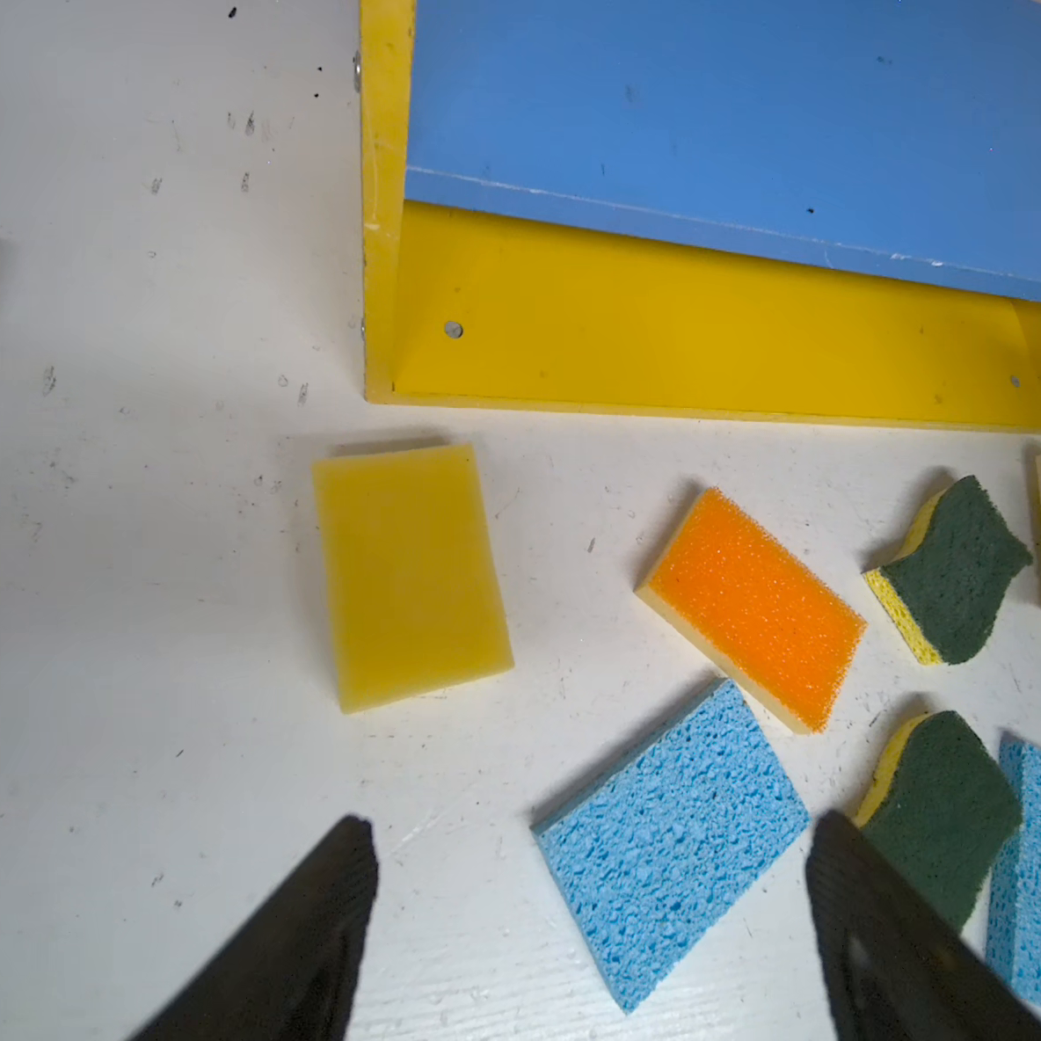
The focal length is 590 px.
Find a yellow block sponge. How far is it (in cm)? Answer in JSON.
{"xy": [409, 577], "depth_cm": 25.0}
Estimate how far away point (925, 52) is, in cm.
29.5
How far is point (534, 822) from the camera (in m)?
0.265
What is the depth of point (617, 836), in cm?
26.1
